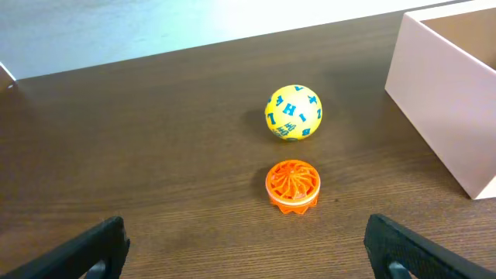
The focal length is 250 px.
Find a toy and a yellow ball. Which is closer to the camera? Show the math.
Toy: at (293, 179), depth: about 24.2 cm
Yellow ball: at (293, 108), depth: about 26.8 cm
Comparison: 24.2 < 26.8
Answer: toy
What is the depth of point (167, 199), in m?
0.280
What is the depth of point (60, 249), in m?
0.068
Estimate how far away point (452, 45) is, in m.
0.226
